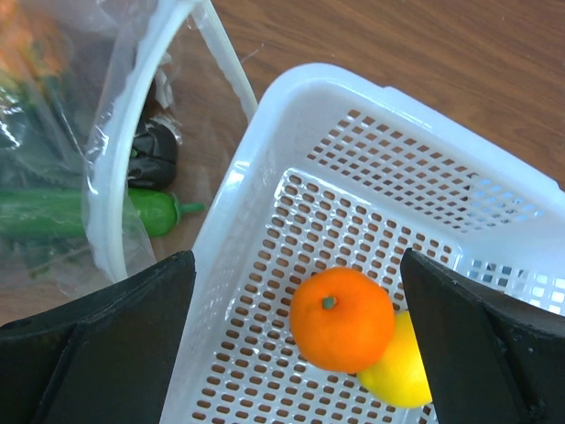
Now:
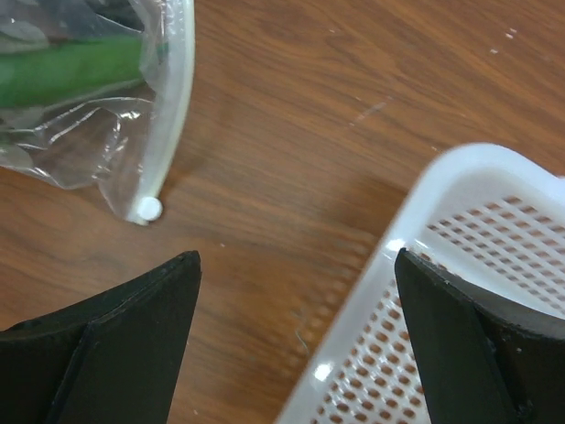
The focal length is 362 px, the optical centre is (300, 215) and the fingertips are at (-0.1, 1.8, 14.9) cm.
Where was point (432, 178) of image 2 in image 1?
[270, 99]
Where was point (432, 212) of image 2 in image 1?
[287, 134]
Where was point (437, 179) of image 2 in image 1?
[274, 101]
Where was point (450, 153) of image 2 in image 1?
[283, 75]
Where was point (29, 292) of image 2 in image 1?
out of view
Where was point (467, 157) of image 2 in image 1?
[298, 77]
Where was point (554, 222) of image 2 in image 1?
[391, 129]
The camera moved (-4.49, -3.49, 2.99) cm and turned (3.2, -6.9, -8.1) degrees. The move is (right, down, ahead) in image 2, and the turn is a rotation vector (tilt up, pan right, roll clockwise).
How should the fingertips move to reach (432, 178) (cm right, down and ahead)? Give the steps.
Same point in image 1: (270, 99)
Lens distortion: small
Corrected for the turn = (270, 99) rotated by (-3.2, 6.9, 8.1) degrees = (329, 121)
Disparity in x = 329 - 432 = -103 px
Pixels from centre = 329 - 300 = 29 px
Depth = (focal length × move right - pixels from centre × move ahead) / disparity = (362 × (-4.49) - 29 × 2.99) / (-103) = (-1625.38 - 86.71) / (-103) = -1712.09 / (-103) = 16.6 cm
Right of the camera = (x - centre x) × depth / focal length = (432 - 300) × 16.6 / 362 = 6.1 cm
Down from the camera = (y - centre y) × depth / focal length = (178 - 215) × 16.6 / 362 = -1.7 cm
From the fingertips = (right, down, depth) - fingertips = (6.1, -1.7, 16.6) - (-0.1, 1.8, 14.9) = (6.2, -3.5, 1.7) cm
Would closing now pinch that exact spot? no
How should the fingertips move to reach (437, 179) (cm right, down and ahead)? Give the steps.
Same point in image 1: (274, 101)
Lens distortion: small
Corrected for the turn = (274, 101) rotated by (-3.2, 6.9, 8.1) degrees = (332, 123)
Disparity in x = 332 - 437 = -105 px
Pixels from centre = 332 - 300 = 32 px
Depth = (focal length × move right - pixels from centre × move ahead) / disparity = (362 × (-4.49) - 32 × 2.99) / (-105) = (-1625.38 - 95.68) / (-105) = -1721.06 / (-105) = 16.4 cm
Right of the camera = (x - centre x) × depth / focal length = (437 - 300) × 16.4 / 362 = 6.2 cm
Down from the camera = (y - centre y) × depth / focal length = (179 - 215) × 16.4 / 362 = -1.6 cm
From the fingertips = (right, down, depth) - fingertips = (6.2, -1.6, 16.4) - (-0.1, 1.8, 14.9) = (6.3, -3.4, 1.5) cm
Would closing now pinch that exact spot? no
